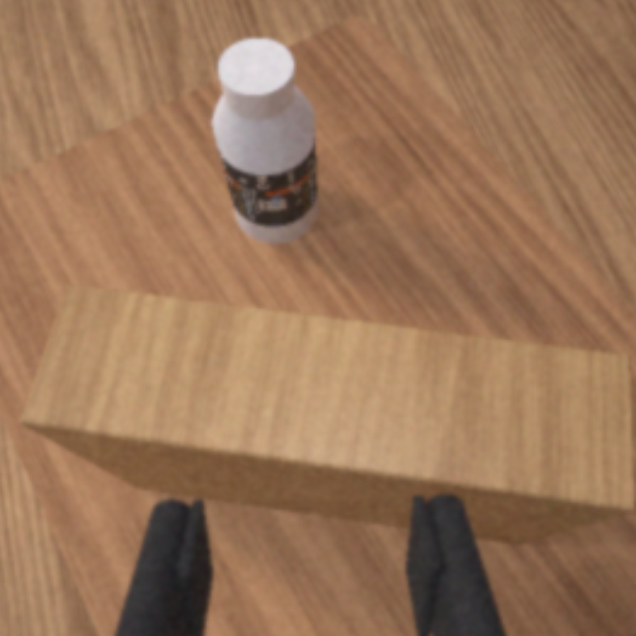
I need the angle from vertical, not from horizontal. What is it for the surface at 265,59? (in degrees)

90

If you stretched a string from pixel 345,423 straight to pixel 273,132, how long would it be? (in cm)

14

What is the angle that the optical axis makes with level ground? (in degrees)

64

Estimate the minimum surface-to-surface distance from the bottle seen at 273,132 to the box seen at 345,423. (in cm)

9

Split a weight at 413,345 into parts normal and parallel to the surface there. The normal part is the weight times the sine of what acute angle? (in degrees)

90

